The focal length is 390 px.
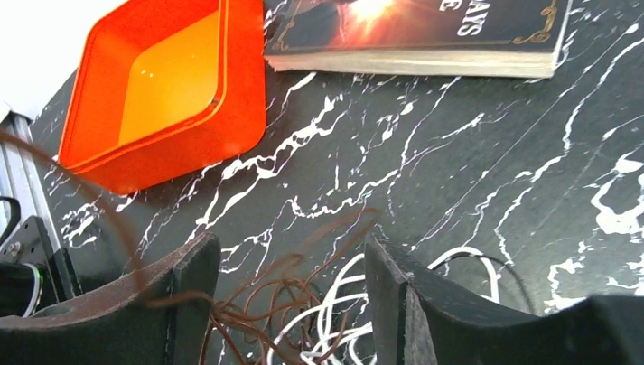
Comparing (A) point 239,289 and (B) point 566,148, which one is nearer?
(B) point 566,148

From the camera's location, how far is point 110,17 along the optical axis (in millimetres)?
406

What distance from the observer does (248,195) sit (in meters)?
0.303

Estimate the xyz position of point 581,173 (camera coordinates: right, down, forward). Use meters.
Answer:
(0.135, -0.004, 0.208)

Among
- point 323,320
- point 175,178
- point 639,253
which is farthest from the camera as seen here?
point 175,178

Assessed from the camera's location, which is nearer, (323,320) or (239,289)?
(323,320)

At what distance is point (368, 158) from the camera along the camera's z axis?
26.8 cm

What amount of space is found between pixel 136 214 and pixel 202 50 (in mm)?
177

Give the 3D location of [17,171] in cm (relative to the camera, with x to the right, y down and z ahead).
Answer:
(-40.3, -1.5, 50.1)

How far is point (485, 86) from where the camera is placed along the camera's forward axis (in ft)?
0.821

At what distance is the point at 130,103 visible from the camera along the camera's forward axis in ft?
1.386

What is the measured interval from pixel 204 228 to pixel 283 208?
7.4 cm

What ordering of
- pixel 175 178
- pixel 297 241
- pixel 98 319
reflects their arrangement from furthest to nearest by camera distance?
pixel 175 178 → pixel 297 241 → pixel 98 319

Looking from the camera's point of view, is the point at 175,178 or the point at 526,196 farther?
the point at 175,178

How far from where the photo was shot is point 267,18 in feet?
1.225

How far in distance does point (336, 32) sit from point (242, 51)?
7.8cm

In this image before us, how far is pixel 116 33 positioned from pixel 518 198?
42.6cm

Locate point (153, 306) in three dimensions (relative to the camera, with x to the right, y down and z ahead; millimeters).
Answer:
(-37, 27, 82)

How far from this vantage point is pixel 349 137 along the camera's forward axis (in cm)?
28.1

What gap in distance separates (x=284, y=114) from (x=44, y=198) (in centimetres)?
32.9

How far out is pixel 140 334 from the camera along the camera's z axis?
2.96 inches

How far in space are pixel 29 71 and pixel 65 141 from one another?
0.279m

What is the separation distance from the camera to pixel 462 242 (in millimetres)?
220
